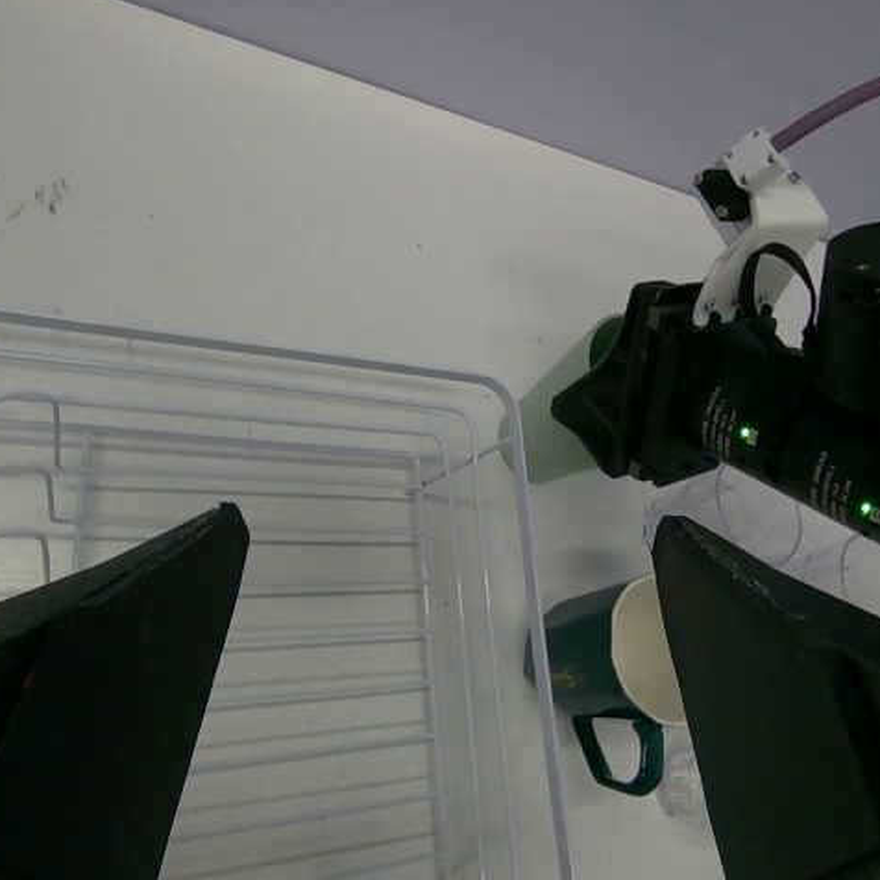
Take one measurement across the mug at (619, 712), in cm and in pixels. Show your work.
Real size ≈ 11.2 cm
Opposite edges: (593, 591), (638, 795)
Size in the image = √((638 - 593)² + (795 - 591)²) = 209 px
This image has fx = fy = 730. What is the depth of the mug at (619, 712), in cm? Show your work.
Distance = focal length · real size / size in the image = 730 · 11.2 / 209 = 39.1 cm
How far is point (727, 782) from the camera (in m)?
0.107
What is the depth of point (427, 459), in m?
0.498
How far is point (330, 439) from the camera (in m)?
0.467
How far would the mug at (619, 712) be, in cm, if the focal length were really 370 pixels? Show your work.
Distance = focal length · real size / size in the image = 370 · 11.2 / 209 = 19.8 cm
